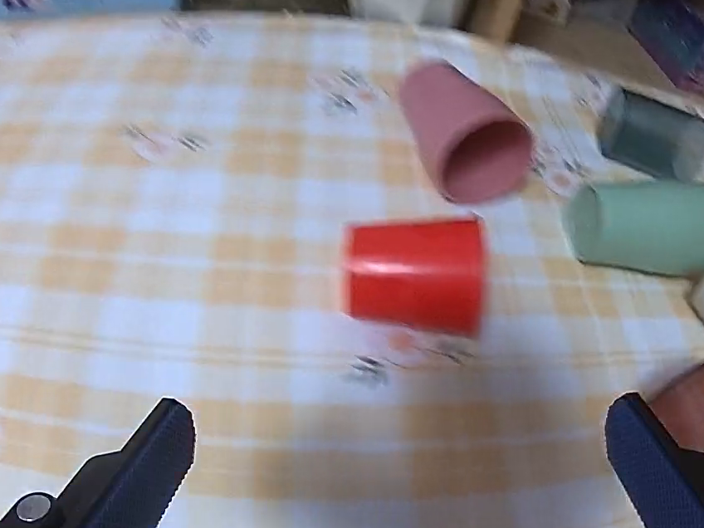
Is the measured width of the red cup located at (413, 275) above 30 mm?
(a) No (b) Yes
b

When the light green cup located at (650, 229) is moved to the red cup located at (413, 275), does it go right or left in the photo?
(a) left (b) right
a

